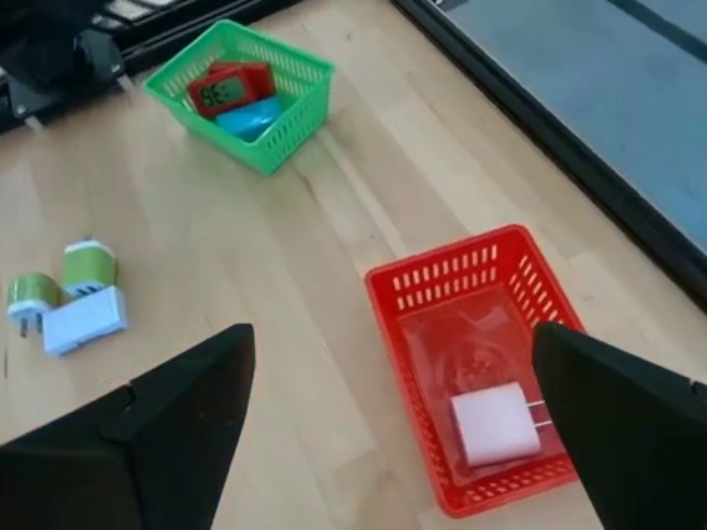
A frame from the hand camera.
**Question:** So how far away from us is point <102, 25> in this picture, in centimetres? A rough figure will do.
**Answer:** about 55 centimetres

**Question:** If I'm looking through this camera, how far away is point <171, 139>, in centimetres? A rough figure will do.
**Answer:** about 49 centimetres

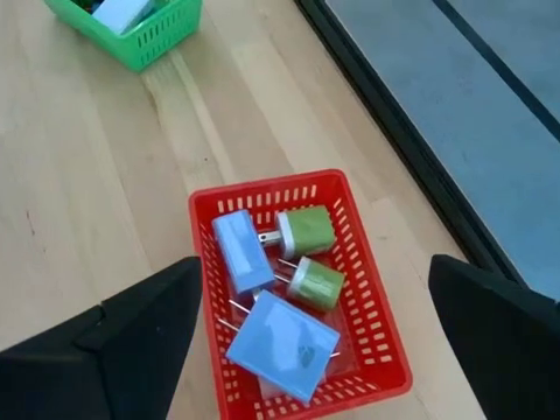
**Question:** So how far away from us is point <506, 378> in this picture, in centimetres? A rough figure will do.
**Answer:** about 8 centimetres

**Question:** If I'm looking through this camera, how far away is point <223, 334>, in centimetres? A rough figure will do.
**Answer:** about 24 centimetres

